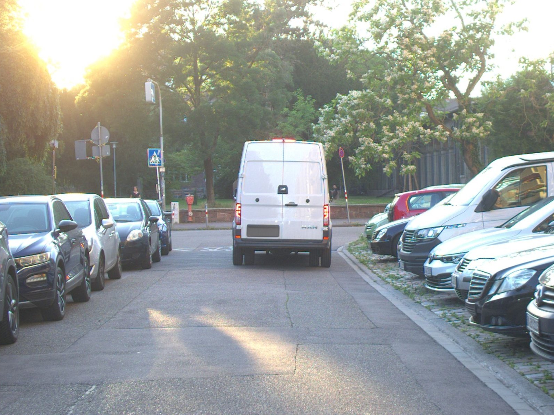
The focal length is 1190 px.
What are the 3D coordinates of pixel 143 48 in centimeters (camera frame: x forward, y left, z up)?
(6734, 755, 894)

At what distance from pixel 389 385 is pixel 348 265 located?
1565 centimetres

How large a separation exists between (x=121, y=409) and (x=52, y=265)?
5.91 m

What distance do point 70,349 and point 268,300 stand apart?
5.35 metres

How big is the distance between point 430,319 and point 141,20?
55.4 m

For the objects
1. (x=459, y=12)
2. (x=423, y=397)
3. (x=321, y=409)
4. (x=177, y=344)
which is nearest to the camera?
(x=321, y=409)

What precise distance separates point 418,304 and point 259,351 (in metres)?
5.64

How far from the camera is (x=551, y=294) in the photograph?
29.4 ft

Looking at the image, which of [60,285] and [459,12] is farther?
[459,12]

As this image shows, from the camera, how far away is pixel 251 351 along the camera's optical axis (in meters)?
11.2

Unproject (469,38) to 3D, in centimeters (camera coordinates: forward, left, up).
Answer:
(4847, -789, 686)

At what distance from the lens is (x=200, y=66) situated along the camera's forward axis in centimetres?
6885

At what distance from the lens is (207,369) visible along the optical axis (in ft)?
32.9

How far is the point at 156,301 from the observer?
1649 cm

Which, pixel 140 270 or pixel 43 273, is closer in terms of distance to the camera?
pixel 43 273

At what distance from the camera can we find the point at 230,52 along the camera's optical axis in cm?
6784

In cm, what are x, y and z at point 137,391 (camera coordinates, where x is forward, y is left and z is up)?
(899, 106, -138)

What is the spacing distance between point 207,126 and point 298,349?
187 feet

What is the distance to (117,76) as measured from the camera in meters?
69.0

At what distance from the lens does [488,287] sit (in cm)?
1130

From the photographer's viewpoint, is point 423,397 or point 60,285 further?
point 60,285

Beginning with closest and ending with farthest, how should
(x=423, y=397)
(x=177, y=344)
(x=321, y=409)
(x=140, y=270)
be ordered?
(x=321, y=409) < (x=423, y=397) < (x=177, y=344) < (x=140, y=270)

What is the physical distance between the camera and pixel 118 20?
69345mm
